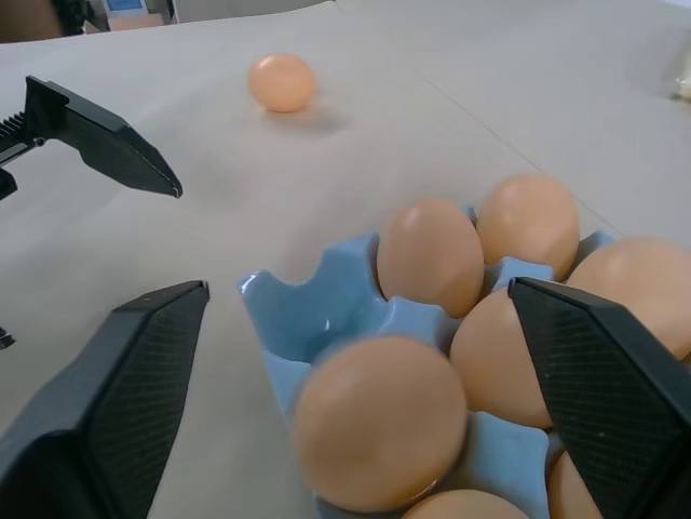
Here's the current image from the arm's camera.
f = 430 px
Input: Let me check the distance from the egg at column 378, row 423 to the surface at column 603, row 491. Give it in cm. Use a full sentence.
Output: distance from the egg at column 378, row 423 to the surface at column 603, row 491 is roughly 4.9 centimeters
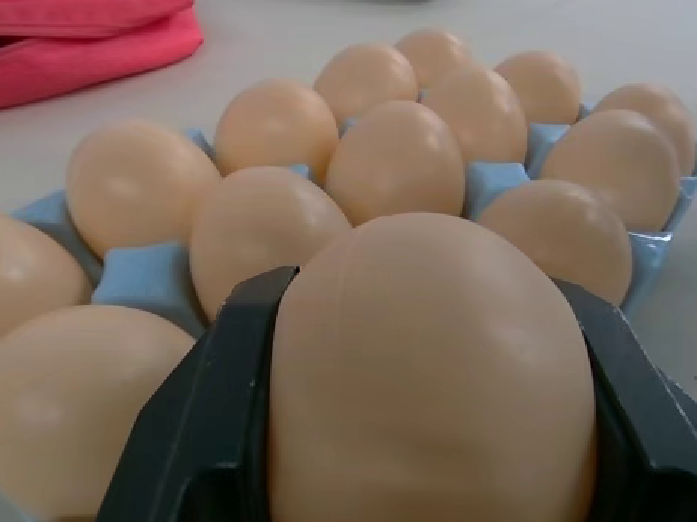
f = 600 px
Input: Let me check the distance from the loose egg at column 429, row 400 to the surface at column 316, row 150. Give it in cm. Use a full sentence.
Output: distance from the loose egg at column 429, row 400 to the surface at column 316, row 150 is roughly 13.1 centimeters
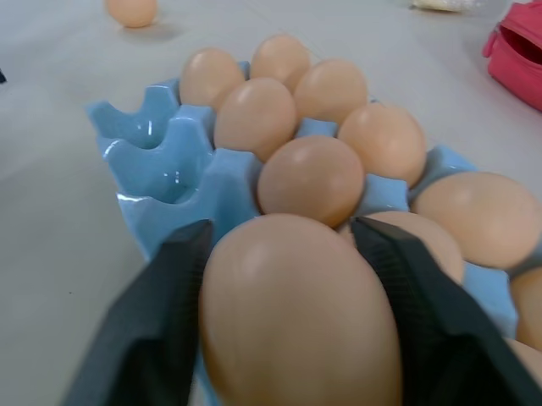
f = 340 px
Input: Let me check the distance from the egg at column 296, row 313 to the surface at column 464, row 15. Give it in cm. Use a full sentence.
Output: distance from the egg at column 296, row 313 to the surface at column 464, row 15 is roughly 44.3 centimeters
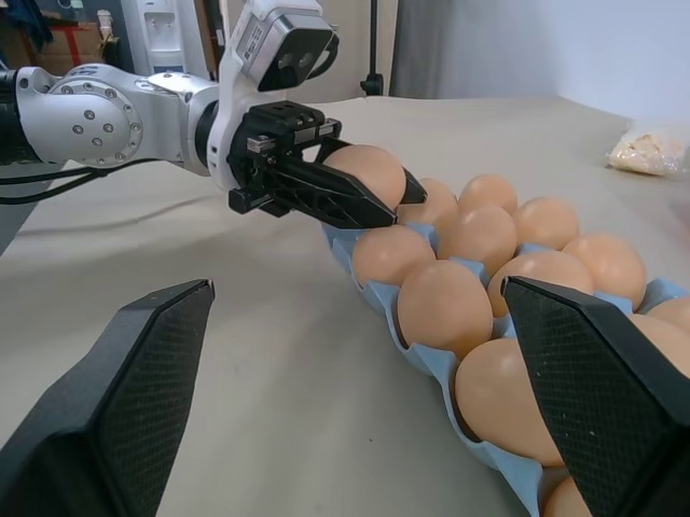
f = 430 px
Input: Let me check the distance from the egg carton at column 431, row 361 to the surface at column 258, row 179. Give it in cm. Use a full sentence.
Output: distance from the egg carton at column 431, row 361 to the surface at column 258, row 179 is roughly 14.3 centimeters
